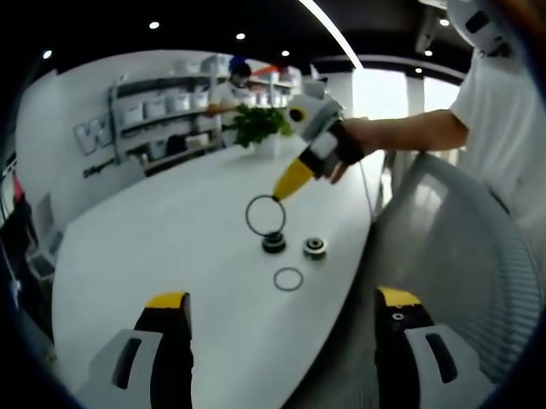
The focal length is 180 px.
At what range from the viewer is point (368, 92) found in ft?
12.51

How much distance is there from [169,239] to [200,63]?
2.71 metres

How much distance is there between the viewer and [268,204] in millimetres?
473

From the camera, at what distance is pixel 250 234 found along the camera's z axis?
0.36 metres

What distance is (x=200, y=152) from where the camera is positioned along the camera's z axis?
2.71 meters

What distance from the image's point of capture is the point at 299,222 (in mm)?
383

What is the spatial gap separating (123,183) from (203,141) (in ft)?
5.93

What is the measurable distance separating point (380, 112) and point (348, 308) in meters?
5.33

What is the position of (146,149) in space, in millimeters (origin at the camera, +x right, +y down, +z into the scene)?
(-1737, -781, 1828)

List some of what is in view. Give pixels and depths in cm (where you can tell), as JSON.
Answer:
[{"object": "wheel", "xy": [273, 244], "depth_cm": 30.2}, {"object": "potted plant", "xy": [257, 128], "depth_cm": 85.1}, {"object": "held ring", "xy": [265, 216]}]

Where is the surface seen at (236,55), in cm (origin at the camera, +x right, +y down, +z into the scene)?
(-84.7, -311.4, 263.4)

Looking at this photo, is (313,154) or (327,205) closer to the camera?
(313,154)

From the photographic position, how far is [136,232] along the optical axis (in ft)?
1.28

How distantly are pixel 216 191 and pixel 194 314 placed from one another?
0.45m

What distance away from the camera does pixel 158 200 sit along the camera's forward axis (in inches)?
22.46

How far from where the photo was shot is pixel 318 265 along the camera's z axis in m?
0.27

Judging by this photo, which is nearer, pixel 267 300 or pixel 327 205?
pixel 267 300

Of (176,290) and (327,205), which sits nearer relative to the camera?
(176,290)
